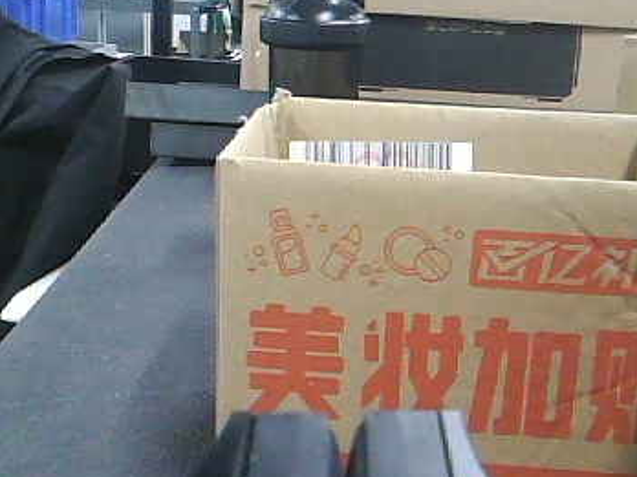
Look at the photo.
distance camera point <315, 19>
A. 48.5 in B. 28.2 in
B

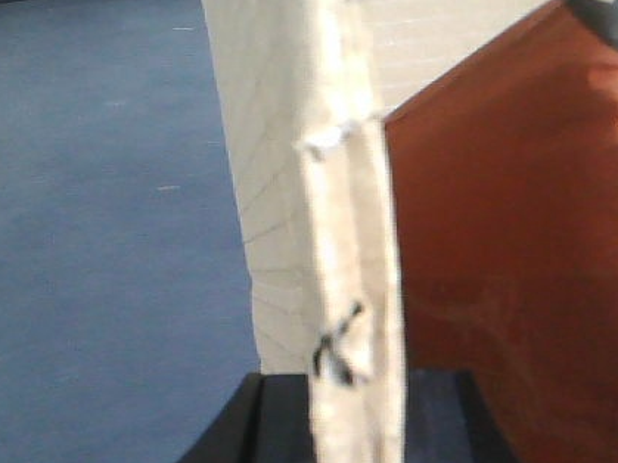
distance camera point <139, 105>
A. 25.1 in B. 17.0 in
A

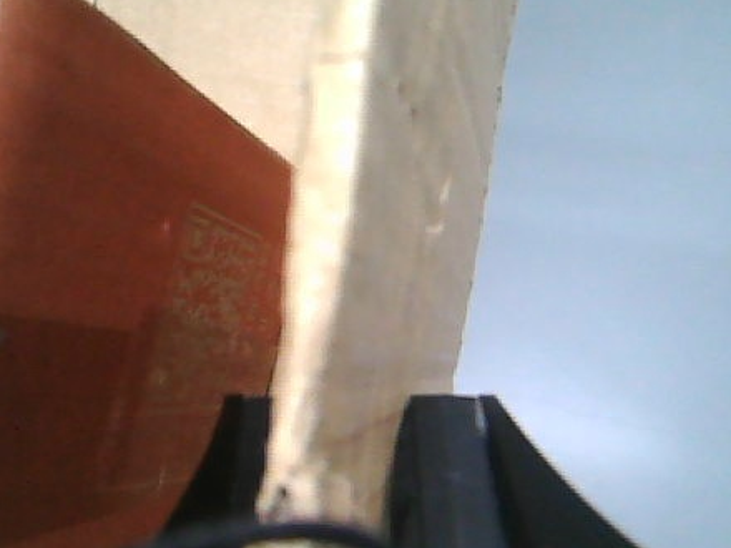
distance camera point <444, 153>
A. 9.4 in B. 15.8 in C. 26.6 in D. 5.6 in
D

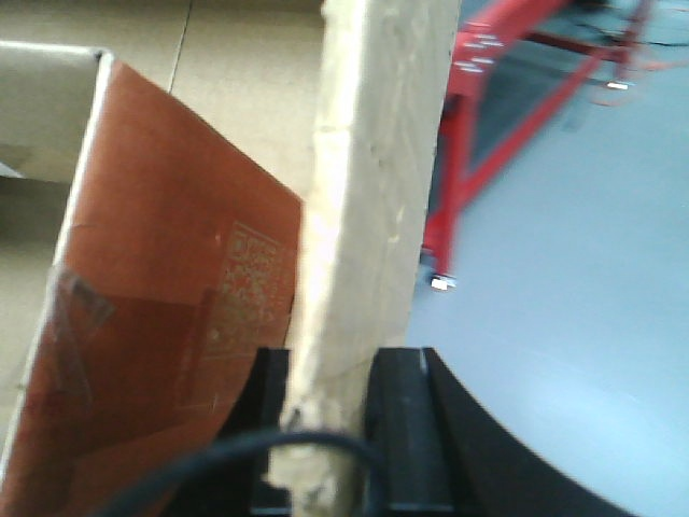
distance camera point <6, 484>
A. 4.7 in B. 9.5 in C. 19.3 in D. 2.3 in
A

